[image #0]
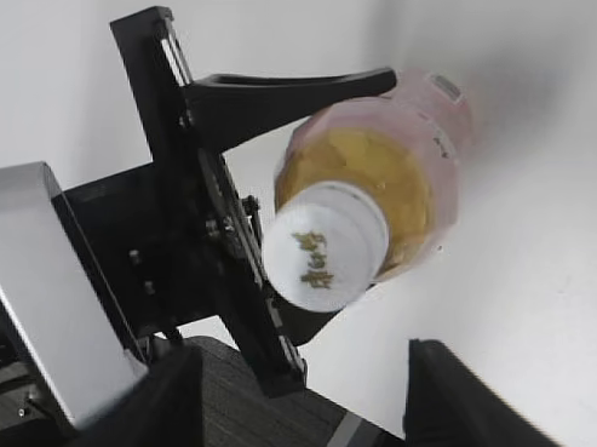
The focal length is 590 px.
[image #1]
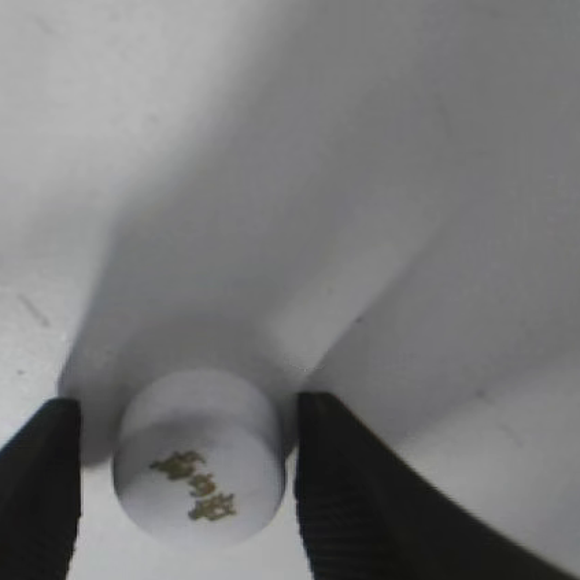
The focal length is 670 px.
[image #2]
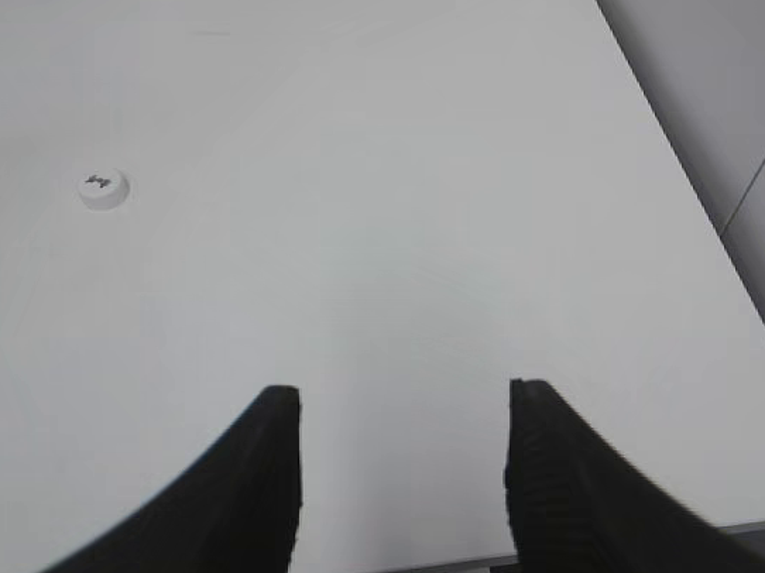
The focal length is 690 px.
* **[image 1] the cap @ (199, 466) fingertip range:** 1.9 centimeters.
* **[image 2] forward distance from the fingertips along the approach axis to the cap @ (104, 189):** 33.5 centimeters.
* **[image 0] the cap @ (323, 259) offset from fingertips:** 0.6 centimeters to the right, then 0.4 centimeters up, then 5.2 centimeters forward.
